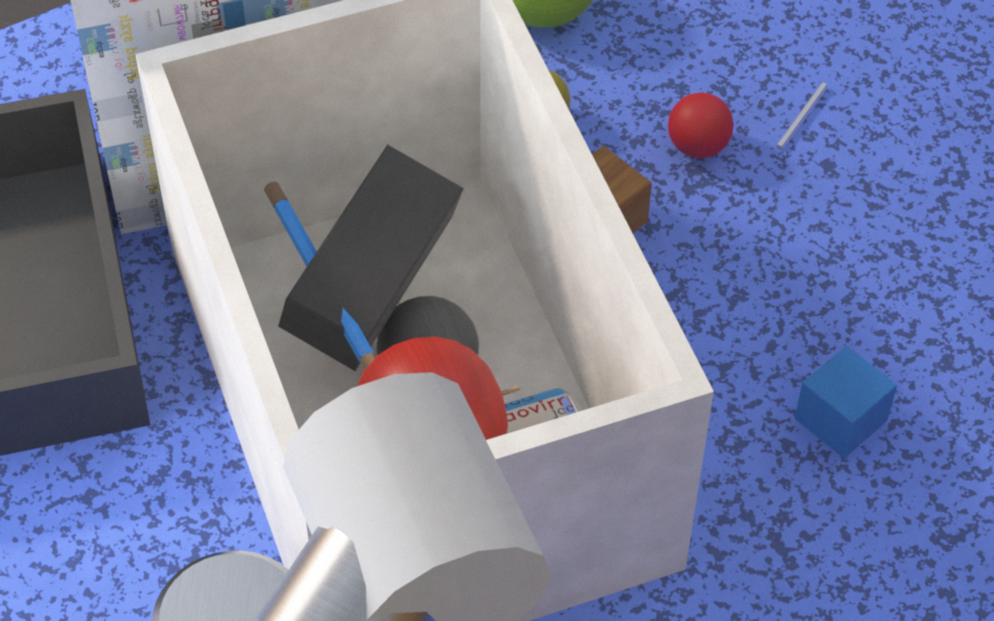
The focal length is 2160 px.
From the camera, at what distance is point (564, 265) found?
3.837ft

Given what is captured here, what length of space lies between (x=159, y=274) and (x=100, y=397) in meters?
0.118

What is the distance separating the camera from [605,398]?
1165mm

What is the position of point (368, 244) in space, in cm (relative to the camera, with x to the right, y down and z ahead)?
(-6.9, -3.6, 115.9)

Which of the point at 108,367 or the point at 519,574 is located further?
the point at 108,367

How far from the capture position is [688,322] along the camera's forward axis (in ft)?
4.085

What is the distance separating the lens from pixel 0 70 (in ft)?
4.450

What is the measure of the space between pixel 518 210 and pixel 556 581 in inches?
9.23

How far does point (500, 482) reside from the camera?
71.7 centimetres

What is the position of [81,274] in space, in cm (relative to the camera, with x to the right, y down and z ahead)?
(-24.2, -2.1, 125.9)

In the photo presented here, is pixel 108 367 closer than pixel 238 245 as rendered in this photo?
Yes

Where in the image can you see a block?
(370,254)

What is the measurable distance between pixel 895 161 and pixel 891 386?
196mm

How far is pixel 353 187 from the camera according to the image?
1268 millimetres

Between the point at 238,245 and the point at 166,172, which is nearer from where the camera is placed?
the point at 166,172

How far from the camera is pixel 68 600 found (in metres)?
1.136

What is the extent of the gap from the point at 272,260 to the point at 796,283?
0.307m

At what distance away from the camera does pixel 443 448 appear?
710 millimetres
